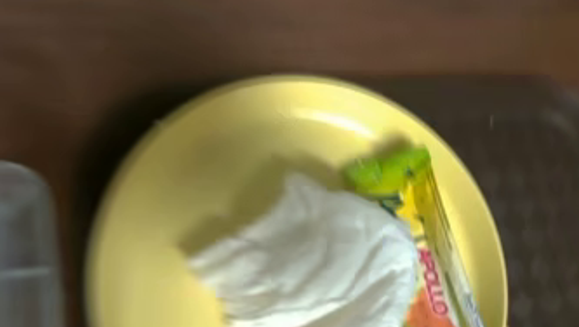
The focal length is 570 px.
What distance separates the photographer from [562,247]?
300mm

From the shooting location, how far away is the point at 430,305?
249 millimetres

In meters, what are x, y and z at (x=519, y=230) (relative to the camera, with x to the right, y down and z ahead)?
(0.125, 0.036, 0.298)

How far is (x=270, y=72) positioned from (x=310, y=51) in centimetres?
2.7

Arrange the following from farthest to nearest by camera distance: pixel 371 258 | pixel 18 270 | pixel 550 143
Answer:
1. pixel 550 143
2. pixel 18 270
3. pixel 371 258

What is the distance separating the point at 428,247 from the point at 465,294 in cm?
2.7

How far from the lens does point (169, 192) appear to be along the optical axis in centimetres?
25.4

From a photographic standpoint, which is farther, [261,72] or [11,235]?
[261,72]

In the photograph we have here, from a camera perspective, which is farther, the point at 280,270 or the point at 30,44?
the point at 30,44

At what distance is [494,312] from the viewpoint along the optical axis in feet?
0.844

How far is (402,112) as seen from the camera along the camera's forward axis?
27.9 centimetres

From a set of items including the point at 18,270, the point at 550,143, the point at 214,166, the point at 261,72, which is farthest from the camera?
the point at 550,143

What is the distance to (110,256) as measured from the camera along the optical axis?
233 mm

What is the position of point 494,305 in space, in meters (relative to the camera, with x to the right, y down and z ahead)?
(0.097, 0.067, 0.259)

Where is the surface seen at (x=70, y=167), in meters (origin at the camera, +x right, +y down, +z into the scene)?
(-0.098, 0.002, 0.262)

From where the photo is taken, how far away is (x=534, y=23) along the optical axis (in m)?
0.359

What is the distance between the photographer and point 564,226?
30.5 centimetres

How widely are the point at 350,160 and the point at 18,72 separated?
163 mm

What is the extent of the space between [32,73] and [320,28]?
150 mm

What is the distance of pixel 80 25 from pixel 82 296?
5.31 inches

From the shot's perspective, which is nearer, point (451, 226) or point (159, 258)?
point (159, 258)

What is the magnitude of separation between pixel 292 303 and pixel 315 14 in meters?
0.173

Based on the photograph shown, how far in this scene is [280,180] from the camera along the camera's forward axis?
27.3 cm
